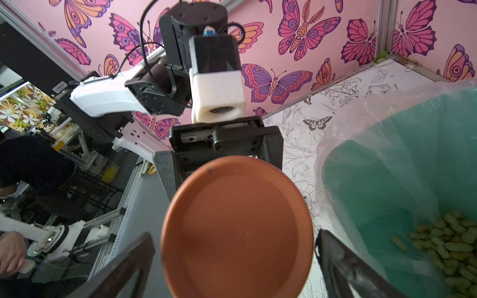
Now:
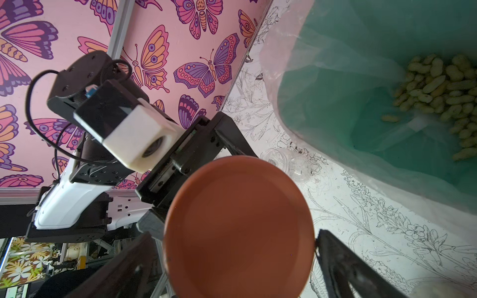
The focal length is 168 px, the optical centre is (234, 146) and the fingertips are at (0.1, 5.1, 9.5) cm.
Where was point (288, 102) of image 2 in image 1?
[335, 164]
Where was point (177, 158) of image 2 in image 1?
[219, 132]
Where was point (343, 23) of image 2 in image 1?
[421, 141]
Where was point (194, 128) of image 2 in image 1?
[248, 121]
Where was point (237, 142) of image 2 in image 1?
[274, 160]
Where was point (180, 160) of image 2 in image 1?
[220, 135]
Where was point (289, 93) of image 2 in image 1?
[340, 158]
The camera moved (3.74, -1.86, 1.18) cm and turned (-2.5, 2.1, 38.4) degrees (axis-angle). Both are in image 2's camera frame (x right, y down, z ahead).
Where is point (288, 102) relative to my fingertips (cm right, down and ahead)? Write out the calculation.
Match in image 1: (335, 164)
Lens distortion: small
Corrected for the turn = (335, 164) rotated by (2.5, -2.1, -38.4) degrees = (315, 93)
Shift in x = 315 - 288 = 27 px
Pixels from centre = 315 - 234 = 81 px
Depth = (focal length * move right - pixels from centre * move ahead) / shift = (168 * 3.74 - 81 * 1.18) / 27 = (628.32 - 95.58) / 27 = 532.74 / 27 = 19.7 cm
Right of the camera ~ 6.4 cm
Down from the camera ~ -4.8 cm
From the fingertips = (right, down, depth) - fingertips = (6.4, -4.8, 19.7) - (0.1, 5.1, 9.5) = (6.3, -9.9, 10.2) cm
Between the fingers? no
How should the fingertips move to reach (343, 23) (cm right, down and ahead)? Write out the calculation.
Match in image 1: (421, 141)
Lens distortion: small
Corrected for the turn = (421, 141) rotated by (2.5, -2.1, -38.4) degrees = (367, 23)
Shift in x = 367 - 343 = 24 px
Pixels from centre = 367 - 234 = 133 px
Depth = (focal length * move right - pixels from centre * move ahead) / shift = (168 * 3.74 - 133 * 1.18) / 24 = (628.32 - 156.94) / 24 = 471.38 / 24 = 19.6 cm
Right of the camera ~ 12.8 cm
Down from the camera ~ -13.4 cm
From the fingertips = (right, down, depth) - fingertips = (12.8, -13.4, 19.6) - (0.1, 5.1, 9.5) = (12.7, -18.5, 10.1) cm
Between the fingers? no
